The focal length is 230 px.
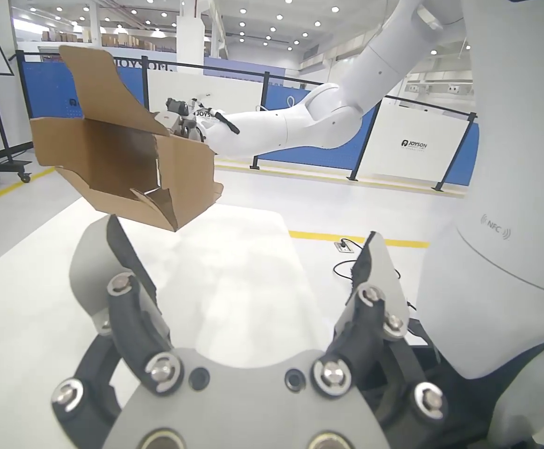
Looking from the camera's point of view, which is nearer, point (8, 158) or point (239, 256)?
point (239, 256)

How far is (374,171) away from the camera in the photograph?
3516mm

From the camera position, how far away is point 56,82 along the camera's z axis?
2.256 meters

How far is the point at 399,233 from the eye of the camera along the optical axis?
217.5cm

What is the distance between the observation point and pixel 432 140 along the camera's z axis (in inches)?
128.99

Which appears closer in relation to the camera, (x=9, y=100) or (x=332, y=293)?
(x=332, y=293)

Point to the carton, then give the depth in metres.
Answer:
(121,158), 0.210 metres

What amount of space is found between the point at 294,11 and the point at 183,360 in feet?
23.815

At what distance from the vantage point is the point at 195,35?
11.695ft

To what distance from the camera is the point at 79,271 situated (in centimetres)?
7.1

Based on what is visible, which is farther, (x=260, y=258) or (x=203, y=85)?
(x=203, y=85)

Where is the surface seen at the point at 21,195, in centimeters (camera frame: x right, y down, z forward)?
(-208.8, -24.1, 156.4)

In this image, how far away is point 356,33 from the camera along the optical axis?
5255 millimetres

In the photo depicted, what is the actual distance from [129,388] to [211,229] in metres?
0.380

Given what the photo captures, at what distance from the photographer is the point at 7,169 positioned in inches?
64.93

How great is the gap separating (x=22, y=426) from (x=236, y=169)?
3109 mm

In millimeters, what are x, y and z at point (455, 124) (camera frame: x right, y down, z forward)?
(2552, -1380, 3183)

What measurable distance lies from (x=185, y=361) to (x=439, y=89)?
6.206 metres
